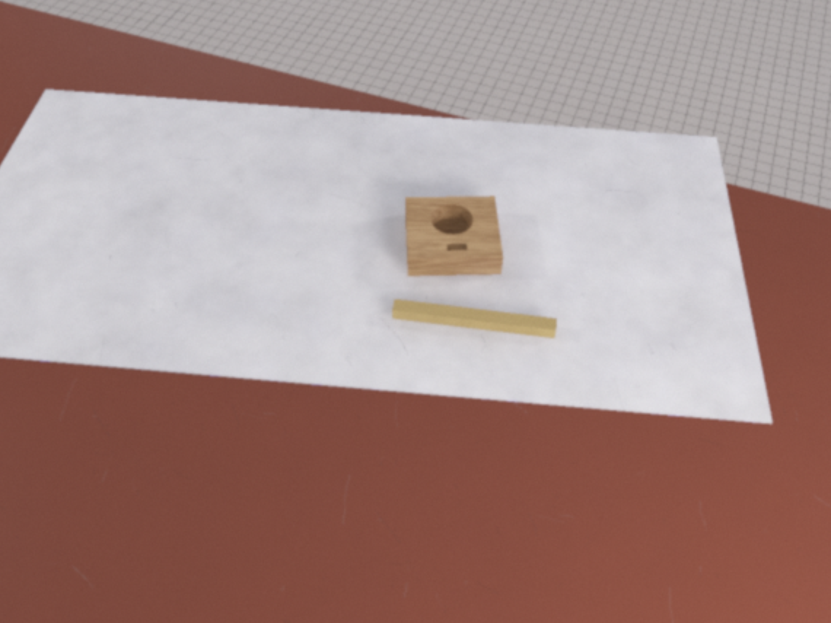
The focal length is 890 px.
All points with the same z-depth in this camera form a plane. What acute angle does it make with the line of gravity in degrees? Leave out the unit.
52
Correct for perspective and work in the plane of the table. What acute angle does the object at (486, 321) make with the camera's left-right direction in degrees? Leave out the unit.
8
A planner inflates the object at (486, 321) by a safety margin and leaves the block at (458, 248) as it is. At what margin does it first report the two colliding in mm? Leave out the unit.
34
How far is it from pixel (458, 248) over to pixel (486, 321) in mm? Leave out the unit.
75
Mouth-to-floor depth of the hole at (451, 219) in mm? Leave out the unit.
17
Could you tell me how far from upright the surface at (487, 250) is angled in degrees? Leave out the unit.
87
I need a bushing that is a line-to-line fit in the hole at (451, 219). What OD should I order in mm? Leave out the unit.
36
